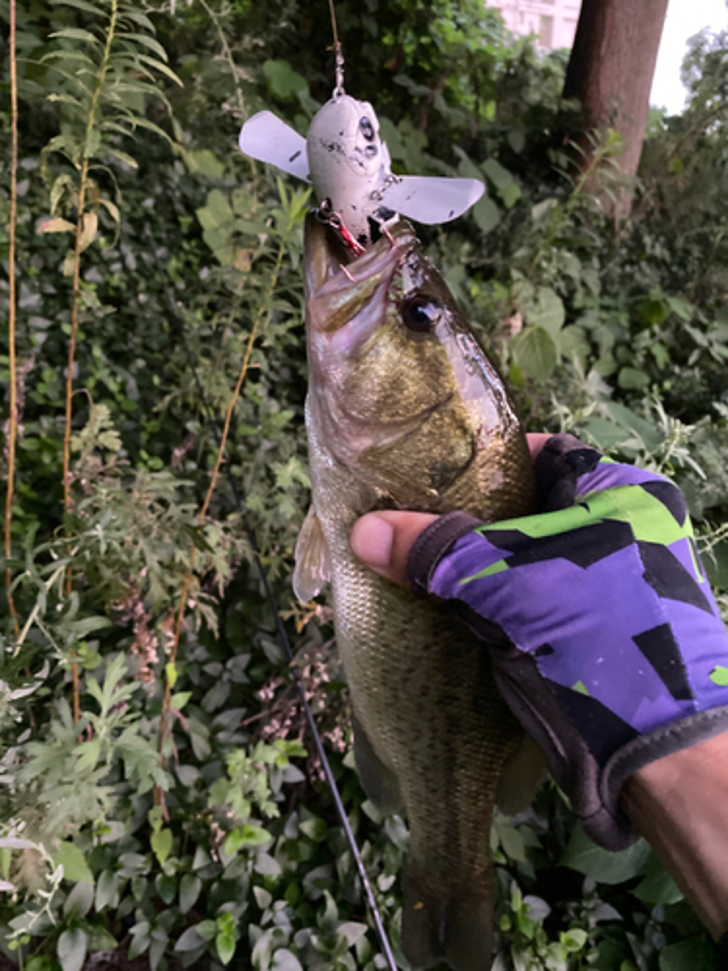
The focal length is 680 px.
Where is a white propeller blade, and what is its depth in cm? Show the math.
Position in the image: (431, 197)
Edges: (383, 200), (482, 193)
Apparent size = sqrt((482 - 383)^2 + (200 - 193)^2) = 99 px
Physical size ≈ 3.5 cm
Depth = focal length * physical size / apparent size = 680 * 3.5 / 99 = 24.0 cm
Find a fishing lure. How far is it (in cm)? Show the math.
Position in the image: (354, 169)
Edges: (249, 119), (455, 218)
Apparent size = sqrt((455 - 249)^2 + (218 - 119)^2) = 229 px
Physical size ≈ 8.0 cm
Depth = focal length * physical size / apparent size = 680 * 8.0 / 229 = 23.8 cm
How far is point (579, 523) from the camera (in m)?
0.276
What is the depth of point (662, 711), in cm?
24.0
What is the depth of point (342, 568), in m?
0.327
